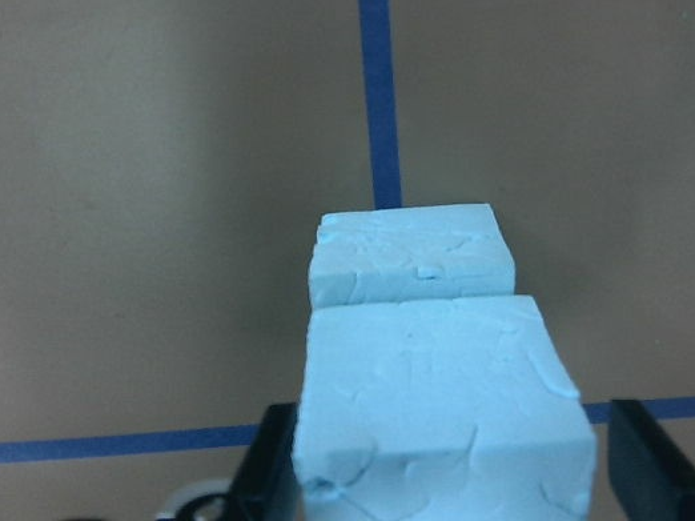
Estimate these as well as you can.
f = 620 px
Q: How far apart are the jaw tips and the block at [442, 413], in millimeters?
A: 33 millimeters
